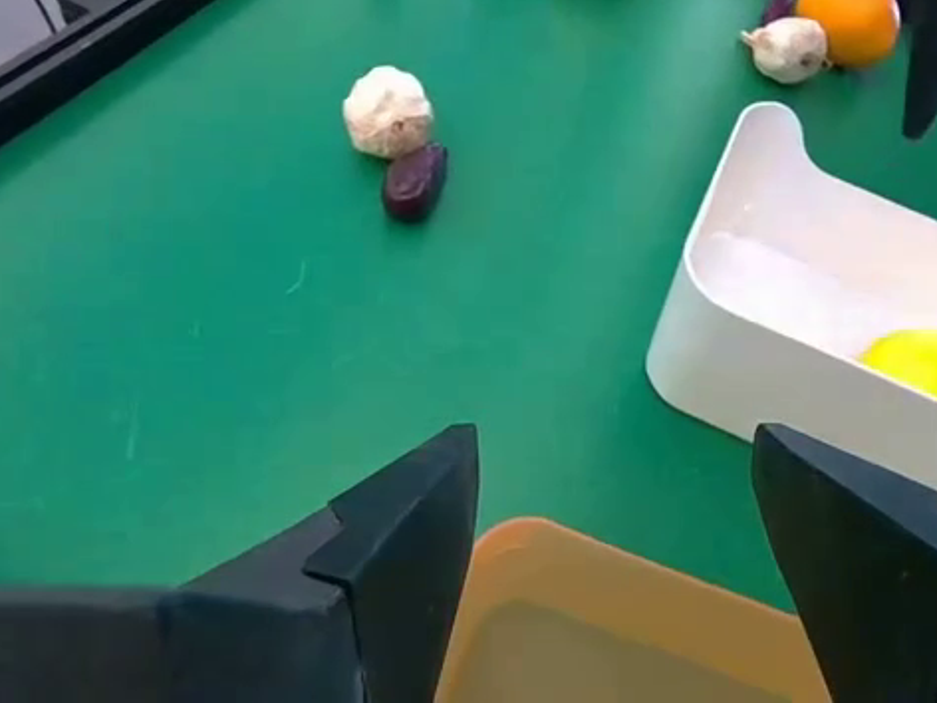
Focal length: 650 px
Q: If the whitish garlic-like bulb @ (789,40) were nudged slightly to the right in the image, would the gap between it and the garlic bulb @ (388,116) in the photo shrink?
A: no
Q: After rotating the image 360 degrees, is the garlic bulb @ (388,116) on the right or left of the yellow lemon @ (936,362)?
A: left
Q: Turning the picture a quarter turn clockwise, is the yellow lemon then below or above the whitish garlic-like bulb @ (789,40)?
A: below
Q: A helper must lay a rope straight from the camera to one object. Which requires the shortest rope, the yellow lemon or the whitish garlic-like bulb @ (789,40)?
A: the yellow lemon
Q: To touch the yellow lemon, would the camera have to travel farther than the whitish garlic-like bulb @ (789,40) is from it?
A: no
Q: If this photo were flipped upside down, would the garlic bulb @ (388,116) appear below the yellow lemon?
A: yes
